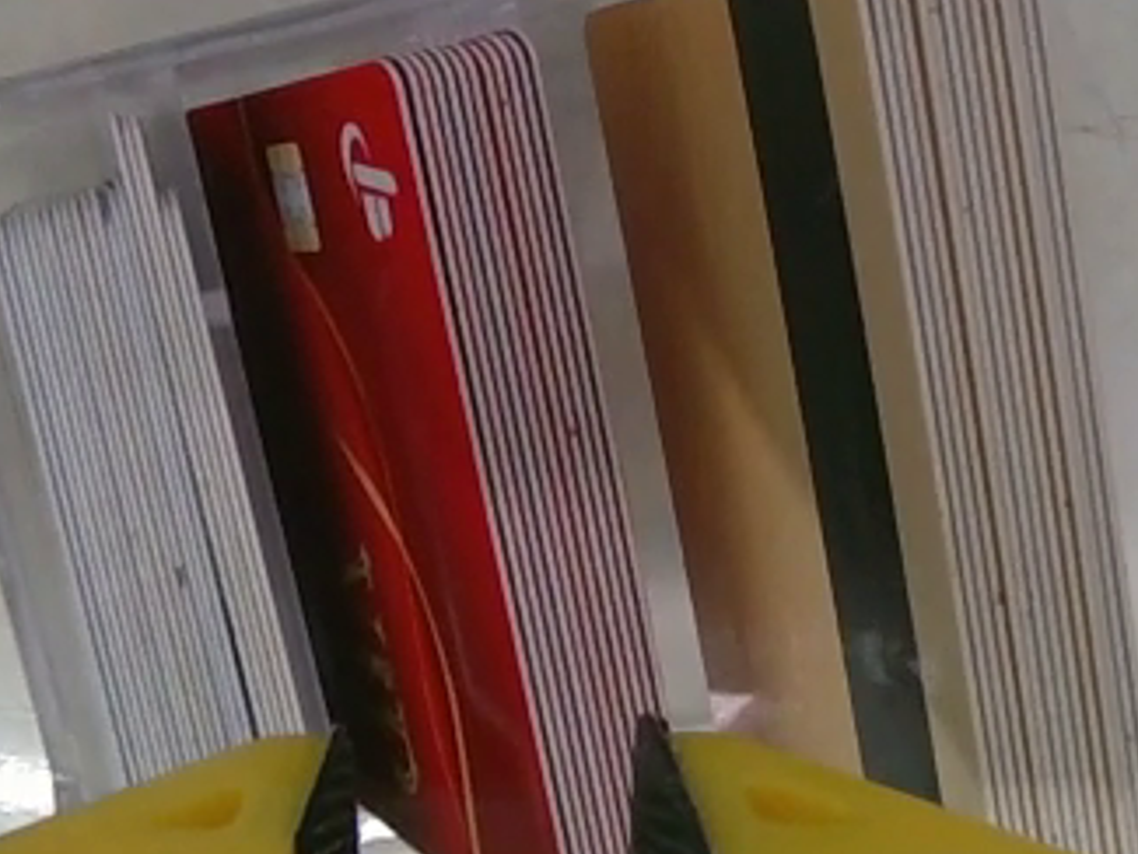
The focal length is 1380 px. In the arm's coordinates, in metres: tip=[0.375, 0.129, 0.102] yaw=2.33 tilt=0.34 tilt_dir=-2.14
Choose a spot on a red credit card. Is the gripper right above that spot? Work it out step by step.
Red credit card: pixel (313, 169)
Spot straight below the gripper: (514, 663)
Error right in the picture ≈ -0.018 m
Error up in the picture ≈ 0.042 m
Picture right, in the arm's axes = (cos(yaw), sin(yaw)) = (cos(2.33), sin(2.33)) = (-0.688, 0.725)
Picture up, in the arm's axes = (-sin(yaw), cos(yaw)) = (-0.725, -0.688)
Move = error right · picture right + error up · picture up = -0.018 · (-0.688, 0.725) + 0.042 · (-0.725, -0.688) = (-0.018, -0.042) m
New position = tip + move = (0.375, 0.129) + (-0.018, -0.042) = (0.357, 0.087) m
Distance to move = √((-0.018)² + (-0.042)²) = 0.046 m
Lined up (within 0.02 m)? 0.046 ≥ 0.02, so no
